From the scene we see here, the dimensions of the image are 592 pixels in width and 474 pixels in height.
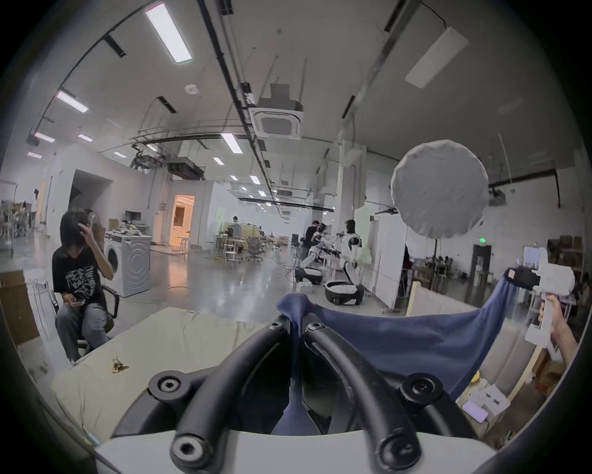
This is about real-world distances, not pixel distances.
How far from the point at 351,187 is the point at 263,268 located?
170.76 inches

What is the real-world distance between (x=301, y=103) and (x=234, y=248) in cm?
530.0

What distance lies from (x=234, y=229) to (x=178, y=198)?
10.341 ft

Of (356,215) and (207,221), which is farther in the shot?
(207,221)

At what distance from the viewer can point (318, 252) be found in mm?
4206

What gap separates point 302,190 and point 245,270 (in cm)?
502.0

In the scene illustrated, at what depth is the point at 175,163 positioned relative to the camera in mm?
5243

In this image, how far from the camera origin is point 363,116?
442.2 cm

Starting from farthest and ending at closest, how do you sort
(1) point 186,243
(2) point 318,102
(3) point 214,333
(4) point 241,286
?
(1) point 186,243 > (2) point 318,102 > (4) point 241,286 > (3) point 214,333

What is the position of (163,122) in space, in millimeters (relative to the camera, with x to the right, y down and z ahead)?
(-5480, -4756, 4818)

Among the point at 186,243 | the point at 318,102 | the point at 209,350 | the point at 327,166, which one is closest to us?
the point at 209,350

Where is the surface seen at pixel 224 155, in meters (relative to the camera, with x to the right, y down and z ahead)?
(-3.250, -3.725, 6.960)

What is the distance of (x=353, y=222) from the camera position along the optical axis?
3199mm

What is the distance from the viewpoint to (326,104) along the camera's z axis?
4.303m

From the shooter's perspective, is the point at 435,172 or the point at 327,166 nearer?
the point at 435,172

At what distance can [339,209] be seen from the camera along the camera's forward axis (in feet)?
20.436

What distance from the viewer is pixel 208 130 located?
5.475 meters

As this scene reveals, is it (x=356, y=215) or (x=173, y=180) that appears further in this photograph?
(x=173, y=180)

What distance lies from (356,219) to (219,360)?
15.369 ft

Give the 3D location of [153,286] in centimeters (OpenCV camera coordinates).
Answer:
(-252.6, 85.6, 234.9)

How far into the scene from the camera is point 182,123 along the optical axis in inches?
200.00

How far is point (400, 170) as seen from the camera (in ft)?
3.606

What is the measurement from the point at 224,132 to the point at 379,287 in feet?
16.717
